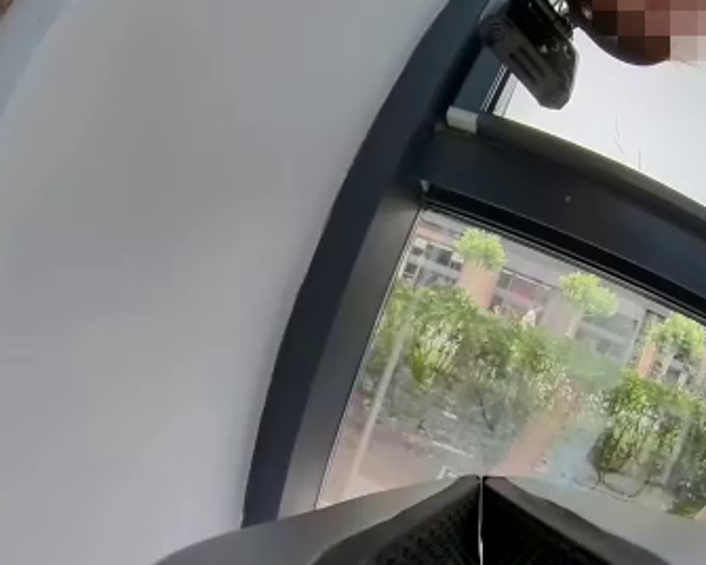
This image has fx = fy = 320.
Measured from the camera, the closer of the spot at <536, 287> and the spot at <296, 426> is the spot at <296, 426>.
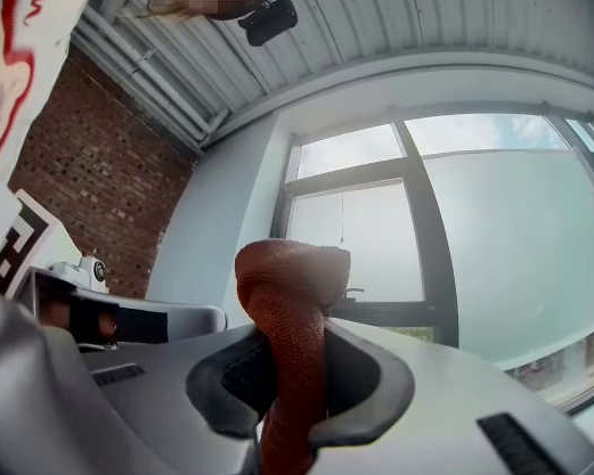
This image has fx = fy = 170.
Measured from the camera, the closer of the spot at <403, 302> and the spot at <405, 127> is the spot at <403, 302>.
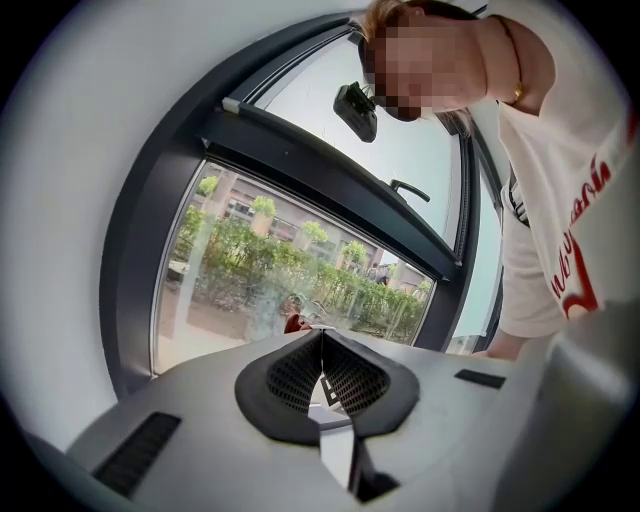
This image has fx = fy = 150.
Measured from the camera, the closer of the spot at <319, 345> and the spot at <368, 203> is the spot at <319, 345>.
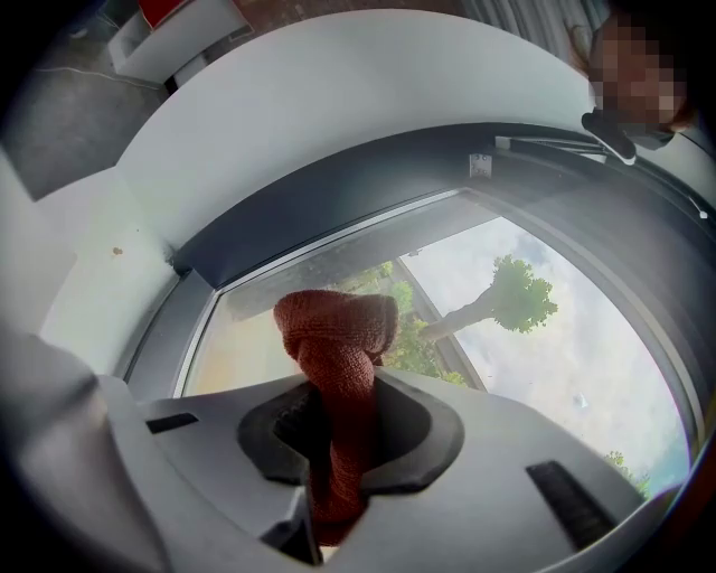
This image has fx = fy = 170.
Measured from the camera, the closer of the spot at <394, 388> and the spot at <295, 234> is the spot at <394, 388>.
